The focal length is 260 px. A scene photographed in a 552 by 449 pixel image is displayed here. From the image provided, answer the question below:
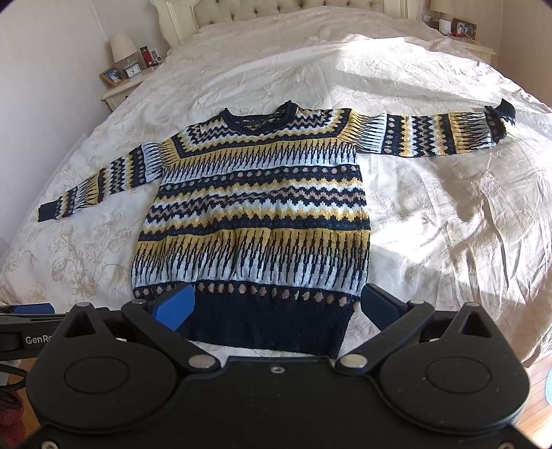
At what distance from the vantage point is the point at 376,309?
0.351 feet

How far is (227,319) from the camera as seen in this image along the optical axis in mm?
271

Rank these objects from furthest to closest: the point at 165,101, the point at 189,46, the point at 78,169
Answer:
the point at 189,46 → the point at 165,101 → the point at 78,169

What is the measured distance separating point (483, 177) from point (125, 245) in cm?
58.8

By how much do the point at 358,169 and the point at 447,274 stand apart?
0.655ft

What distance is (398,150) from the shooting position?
0.379m

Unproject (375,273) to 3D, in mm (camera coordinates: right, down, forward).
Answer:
(105, 49, 267)

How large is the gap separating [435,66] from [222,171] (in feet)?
2.507

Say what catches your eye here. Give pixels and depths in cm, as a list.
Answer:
- cream floral bedspread [448,207]: 30.0 cm
- knitted sweater [255,207]: 35.2 cm
- nightstand [120,86]: 132.1 cm

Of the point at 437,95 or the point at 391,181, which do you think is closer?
the point at 391,181

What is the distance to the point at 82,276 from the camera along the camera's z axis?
13.30 inches

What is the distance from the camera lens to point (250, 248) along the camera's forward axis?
312 mm

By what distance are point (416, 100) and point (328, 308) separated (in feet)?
1.616

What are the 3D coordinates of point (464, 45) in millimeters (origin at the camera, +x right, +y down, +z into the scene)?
(857, -853, 725)

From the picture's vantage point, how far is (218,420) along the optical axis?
3.8cm

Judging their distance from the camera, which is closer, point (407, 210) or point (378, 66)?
point (407, 210)

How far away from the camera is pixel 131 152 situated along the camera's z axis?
48.9cm

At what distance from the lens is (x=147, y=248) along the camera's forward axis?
1.153 ft
